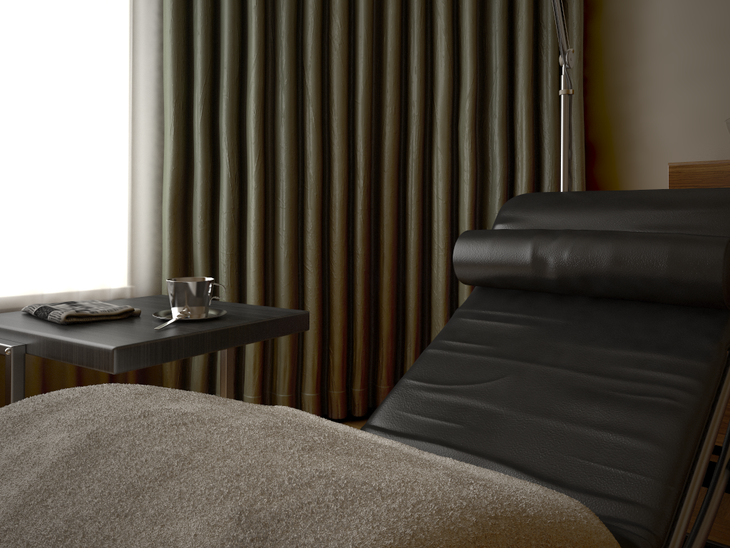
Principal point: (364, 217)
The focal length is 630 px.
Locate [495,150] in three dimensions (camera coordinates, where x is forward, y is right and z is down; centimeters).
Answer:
(226, 47, -24)

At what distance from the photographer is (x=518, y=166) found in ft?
7.40

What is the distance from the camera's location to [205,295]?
50.9 inches

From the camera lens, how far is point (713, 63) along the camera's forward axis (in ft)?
7.12

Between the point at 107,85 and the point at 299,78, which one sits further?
the point at 299,78

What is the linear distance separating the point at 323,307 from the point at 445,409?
1139mm

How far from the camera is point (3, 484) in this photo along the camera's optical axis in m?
0.57

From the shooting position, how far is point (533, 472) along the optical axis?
3.21 ft

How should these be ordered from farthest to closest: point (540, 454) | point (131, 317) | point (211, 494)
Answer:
point (131, 317) > point (540, 454) > point (211, 494)

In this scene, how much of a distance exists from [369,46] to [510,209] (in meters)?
0.97

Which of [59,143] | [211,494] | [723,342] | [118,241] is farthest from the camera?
[118,241]

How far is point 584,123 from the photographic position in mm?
2476

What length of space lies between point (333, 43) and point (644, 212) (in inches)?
51.1

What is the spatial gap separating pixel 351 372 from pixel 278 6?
4.37 feet

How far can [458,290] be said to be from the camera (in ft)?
7.56

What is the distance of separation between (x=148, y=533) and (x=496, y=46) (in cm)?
209

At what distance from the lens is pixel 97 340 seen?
3.51 ft

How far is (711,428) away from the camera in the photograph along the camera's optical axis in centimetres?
98

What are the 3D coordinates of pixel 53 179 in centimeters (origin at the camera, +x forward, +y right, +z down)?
(203, -100, -12)

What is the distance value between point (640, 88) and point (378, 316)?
4.22 ft

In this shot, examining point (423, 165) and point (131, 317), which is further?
point (423, 165)

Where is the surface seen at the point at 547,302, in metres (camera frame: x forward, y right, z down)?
(1.35, 0.39, 0.18)

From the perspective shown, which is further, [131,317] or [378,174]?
[378,174]
